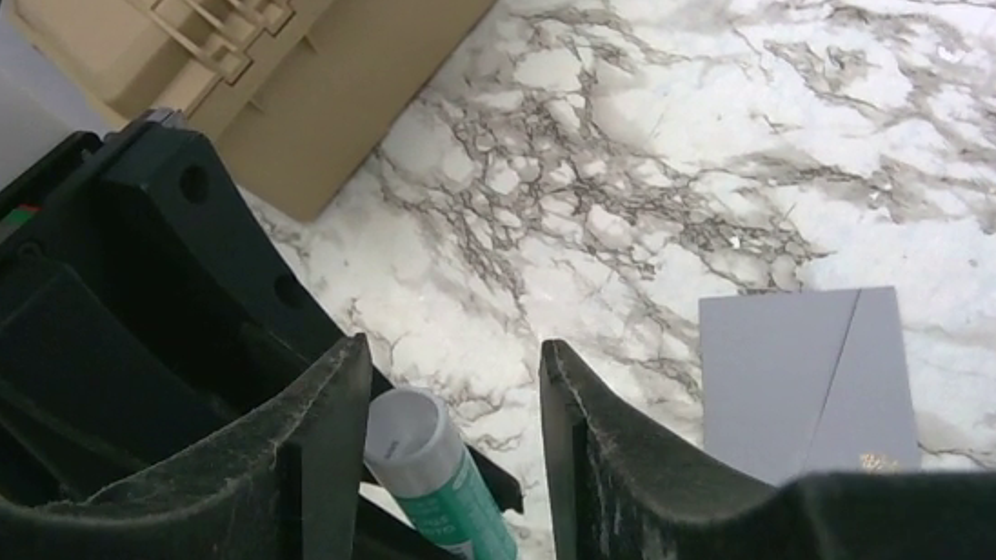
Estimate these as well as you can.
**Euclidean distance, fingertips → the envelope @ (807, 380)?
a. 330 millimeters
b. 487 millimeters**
a

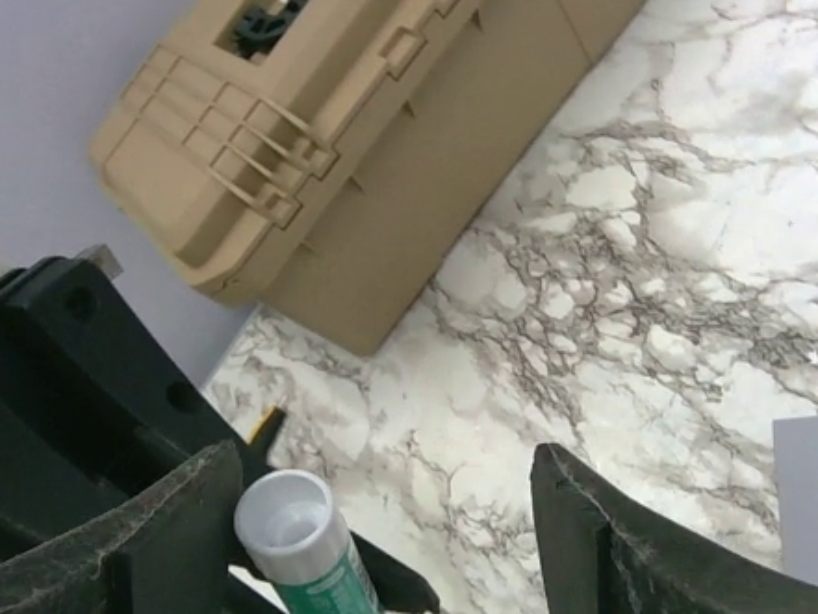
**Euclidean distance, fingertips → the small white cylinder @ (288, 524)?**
23 millimeters

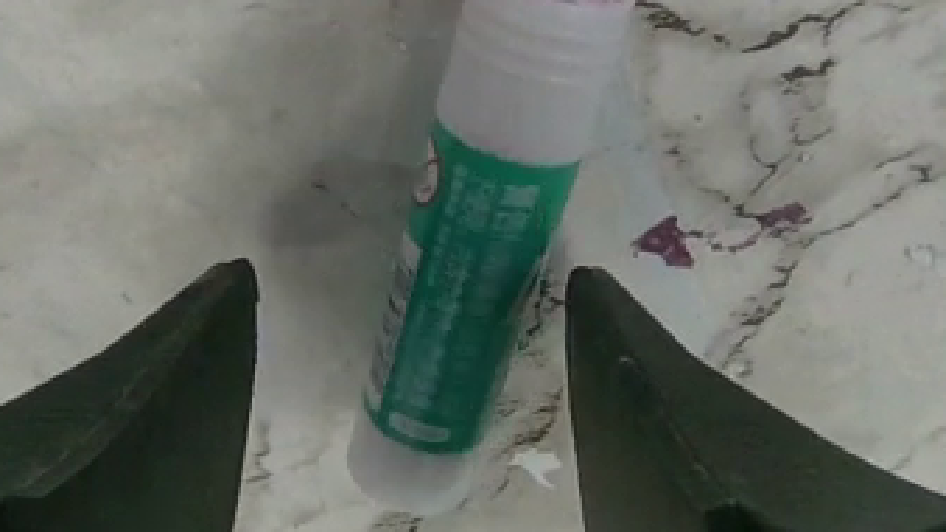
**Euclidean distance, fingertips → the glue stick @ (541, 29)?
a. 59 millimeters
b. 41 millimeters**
b

